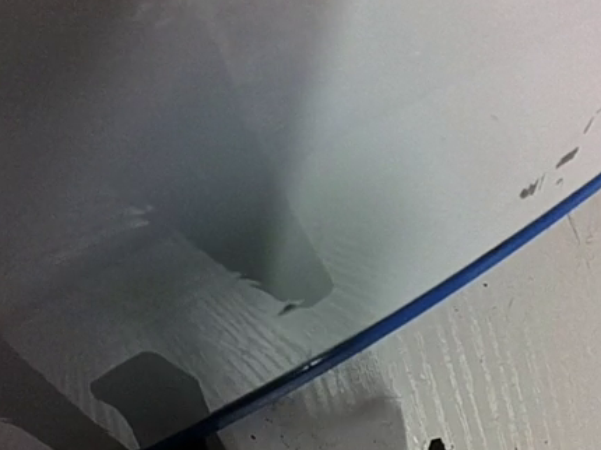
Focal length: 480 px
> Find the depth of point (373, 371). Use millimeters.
109
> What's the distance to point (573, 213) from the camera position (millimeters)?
124
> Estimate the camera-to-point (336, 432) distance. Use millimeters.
105
